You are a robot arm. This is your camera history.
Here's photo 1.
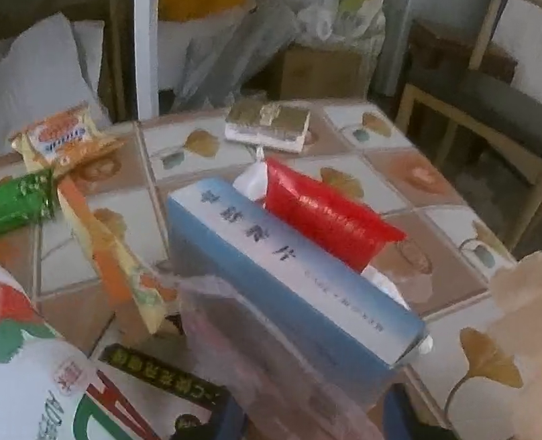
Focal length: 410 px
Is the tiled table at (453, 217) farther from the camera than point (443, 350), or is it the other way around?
tiled table at (453, 217)
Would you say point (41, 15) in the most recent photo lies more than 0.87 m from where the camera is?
yes
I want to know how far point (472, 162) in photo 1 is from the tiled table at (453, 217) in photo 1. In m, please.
1.24
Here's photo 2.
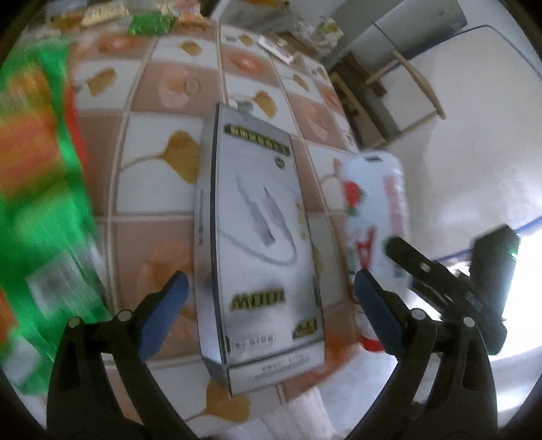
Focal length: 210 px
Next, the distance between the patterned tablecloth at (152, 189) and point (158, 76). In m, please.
0.14
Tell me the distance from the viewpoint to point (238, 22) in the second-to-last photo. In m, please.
1.34
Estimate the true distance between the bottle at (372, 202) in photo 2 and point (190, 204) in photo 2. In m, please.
0.15
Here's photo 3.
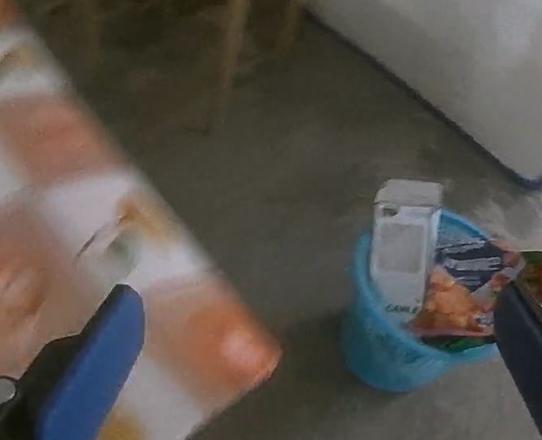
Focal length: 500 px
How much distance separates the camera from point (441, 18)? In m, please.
1.13
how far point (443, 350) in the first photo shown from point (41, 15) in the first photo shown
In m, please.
1.79
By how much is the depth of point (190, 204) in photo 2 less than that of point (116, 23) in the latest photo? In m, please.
1.09
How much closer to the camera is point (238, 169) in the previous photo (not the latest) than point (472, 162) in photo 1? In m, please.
1.27
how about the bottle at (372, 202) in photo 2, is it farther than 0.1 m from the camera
yes
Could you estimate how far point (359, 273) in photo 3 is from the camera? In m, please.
0.62
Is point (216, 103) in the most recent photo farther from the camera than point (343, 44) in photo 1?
no
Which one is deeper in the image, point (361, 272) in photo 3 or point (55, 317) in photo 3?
point (361, 272) in photo 3
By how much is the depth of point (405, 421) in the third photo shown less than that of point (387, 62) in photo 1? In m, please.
0.90
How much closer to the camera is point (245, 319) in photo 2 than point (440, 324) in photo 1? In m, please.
0.14
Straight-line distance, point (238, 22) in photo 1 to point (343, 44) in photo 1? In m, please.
0.38
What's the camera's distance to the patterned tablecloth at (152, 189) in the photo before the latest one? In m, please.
0.13
